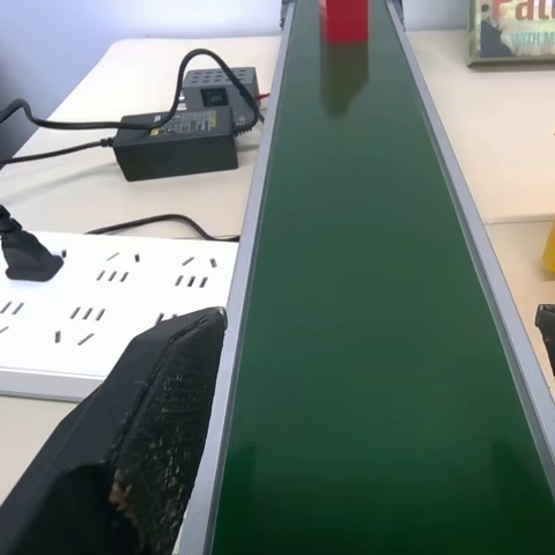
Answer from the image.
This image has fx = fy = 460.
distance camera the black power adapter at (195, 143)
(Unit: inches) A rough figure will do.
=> 14
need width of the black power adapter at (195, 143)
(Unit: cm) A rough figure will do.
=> 4
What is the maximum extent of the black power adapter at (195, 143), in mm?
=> 90
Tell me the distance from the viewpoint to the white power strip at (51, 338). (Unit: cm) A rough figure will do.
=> 21
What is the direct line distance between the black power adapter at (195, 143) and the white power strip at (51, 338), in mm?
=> 193
